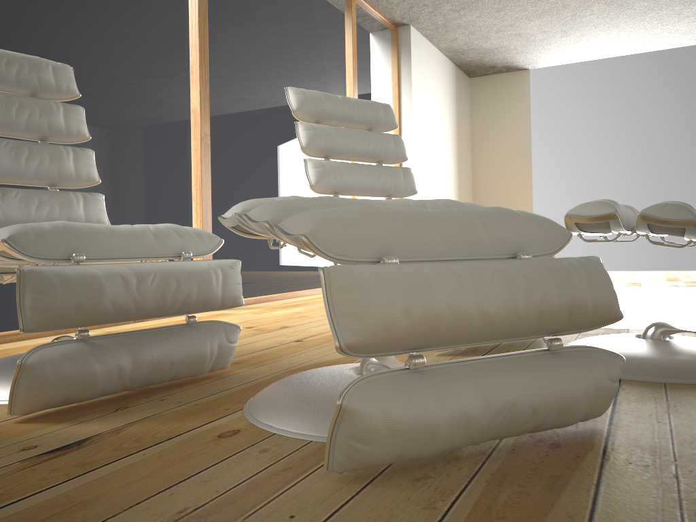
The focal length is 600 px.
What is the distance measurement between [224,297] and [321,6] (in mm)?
3563

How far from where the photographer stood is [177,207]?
308 cm

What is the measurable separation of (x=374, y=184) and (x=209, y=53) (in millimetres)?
1499

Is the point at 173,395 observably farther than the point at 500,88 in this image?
No

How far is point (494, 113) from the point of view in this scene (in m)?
7.50

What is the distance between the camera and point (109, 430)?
1100 millimetres

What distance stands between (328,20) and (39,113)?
3.14 meters

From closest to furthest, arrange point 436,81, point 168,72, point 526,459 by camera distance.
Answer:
1. point 526,459
2. point 168,72
3. point 436,81

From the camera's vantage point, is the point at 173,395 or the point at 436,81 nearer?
the point at 173,395

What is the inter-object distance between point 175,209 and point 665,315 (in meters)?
2.36

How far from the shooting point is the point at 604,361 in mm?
1030

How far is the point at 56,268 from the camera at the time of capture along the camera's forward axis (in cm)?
118

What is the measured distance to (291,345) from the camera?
203cm

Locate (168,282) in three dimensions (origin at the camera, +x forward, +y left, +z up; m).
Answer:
(1.35, 0.40, -0.09)

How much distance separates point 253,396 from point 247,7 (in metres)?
2.96

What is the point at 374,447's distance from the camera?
810 mm

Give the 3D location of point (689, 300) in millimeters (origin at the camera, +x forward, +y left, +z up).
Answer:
(3278, -1858, -315)

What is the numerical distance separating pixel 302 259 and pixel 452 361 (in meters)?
3.28

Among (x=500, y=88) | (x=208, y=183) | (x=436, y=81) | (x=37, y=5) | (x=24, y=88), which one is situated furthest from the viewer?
(x=500, y=88)

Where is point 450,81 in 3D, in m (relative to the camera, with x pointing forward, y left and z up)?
(6.90, -1.18, 1.84)

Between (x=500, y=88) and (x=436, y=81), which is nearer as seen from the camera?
(x=436, y=81)

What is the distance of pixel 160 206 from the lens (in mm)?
2969

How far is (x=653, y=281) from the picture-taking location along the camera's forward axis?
4.92 metres
